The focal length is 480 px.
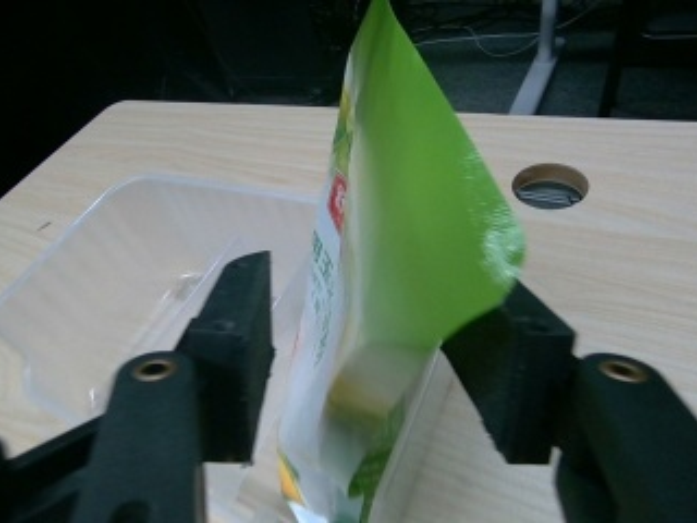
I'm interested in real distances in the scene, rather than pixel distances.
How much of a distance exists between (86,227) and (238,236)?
3.76 inches

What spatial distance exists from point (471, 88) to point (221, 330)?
1.64 meters

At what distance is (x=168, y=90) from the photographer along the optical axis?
1.44 meters

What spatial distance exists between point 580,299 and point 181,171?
0.37 meters

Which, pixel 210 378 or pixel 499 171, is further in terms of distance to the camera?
pixel 499 171

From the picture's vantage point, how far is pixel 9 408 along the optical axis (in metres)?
0.31

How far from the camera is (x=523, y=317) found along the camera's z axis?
0.253ft

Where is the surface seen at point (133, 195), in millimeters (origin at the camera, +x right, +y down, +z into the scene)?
(-141, -44, 301)

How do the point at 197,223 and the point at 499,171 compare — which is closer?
the point at 197,223

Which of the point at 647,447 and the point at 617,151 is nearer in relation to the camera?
the point at 647,447

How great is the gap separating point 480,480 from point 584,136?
274 mm

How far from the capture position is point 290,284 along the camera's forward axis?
25.2 cm

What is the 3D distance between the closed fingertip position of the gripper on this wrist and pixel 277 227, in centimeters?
16.7

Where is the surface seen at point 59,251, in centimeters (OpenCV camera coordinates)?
(-17.4, -0.6, 27.3)

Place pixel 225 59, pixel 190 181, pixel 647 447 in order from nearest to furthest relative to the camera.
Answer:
1. pixel 647 447
2. pixel 190 181
3. pixel 225 59

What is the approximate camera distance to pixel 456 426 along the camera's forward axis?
248 mm

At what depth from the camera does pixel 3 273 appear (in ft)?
1.37

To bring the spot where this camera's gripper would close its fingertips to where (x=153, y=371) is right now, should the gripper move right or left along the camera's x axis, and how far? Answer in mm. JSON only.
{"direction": "left", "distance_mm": 30}

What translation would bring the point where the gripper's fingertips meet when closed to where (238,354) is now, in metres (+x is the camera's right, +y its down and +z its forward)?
(-0.018, 0.008, -0.042)

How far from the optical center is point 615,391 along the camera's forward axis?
6.6 centimetres

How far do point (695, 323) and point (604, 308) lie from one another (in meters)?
0.04

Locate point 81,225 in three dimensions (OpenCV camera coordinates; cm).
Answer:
(-16.6, -2.2, 28.3)

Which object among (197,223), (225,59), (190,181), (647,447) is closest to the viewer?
(647,447)

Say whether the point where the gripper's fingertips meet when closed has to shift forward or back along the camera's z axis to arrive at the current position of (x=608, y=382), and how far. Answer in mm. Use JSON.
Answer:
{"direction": "back", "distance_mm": 45}

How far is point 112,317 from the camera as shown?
313mm

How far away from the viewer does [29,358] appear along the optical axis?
0.857 ft

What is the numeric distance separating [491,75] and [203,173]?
4.514ft
